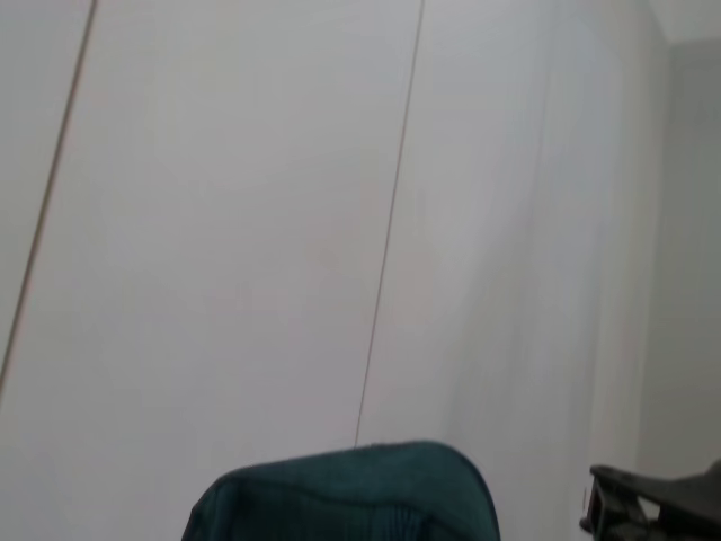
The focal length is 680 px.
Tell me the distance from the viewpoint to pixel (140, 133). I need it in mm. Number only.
476

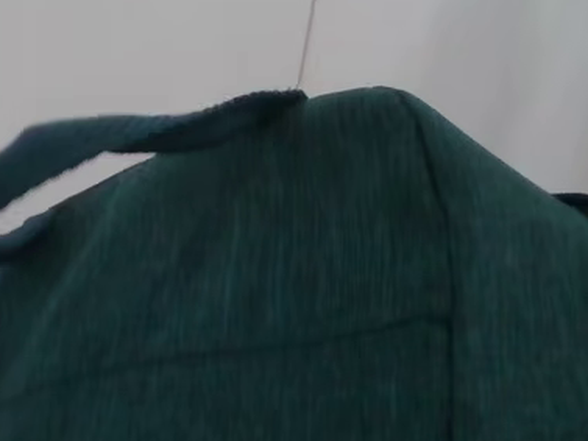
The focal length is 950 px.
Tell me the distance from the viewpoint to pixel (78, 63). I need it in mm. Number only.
472

